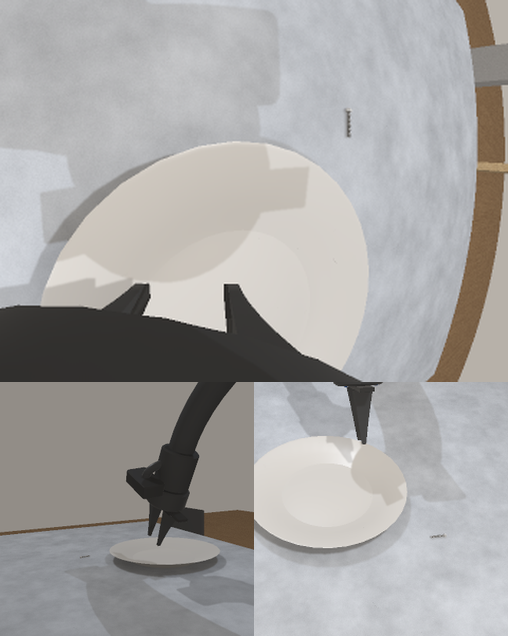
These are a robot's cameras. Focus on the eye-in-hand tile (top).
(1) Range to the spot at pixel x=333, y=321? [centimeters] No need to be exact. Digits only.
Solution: 23
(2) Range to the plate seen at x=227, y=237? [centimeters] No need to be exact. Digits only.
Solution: 18
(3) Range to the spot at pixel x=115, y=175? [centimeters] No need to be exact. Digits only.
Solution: 15
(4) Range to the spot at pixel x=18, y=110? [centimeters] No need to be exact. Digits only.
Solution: 12
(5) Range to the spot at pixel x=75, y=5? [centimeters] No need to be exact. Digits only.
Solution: 13
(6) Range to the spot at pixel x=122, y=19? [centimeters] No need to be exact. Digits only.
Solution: 14
